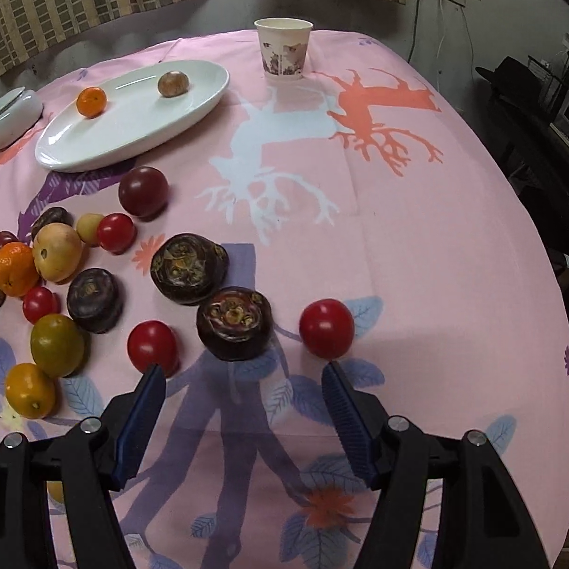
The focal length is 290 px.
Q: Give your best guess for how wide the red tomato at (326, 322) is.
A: roughly 2.9 centimeters
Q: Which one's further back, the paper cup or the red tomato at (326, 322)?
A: the paper cup
